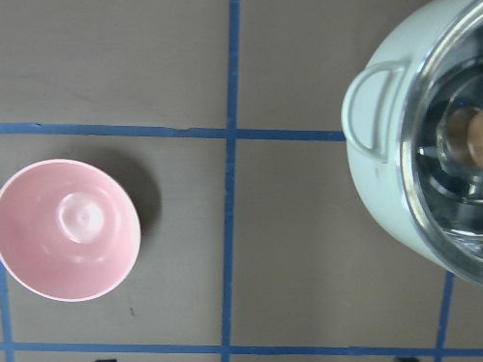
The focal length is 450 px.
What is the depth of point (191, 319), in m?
0.49
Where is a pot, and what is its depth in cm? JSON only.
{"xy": [407, 176], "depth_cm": 32.9}
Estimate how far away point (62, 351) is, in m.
0.50
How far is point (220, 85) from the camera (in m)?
0.43
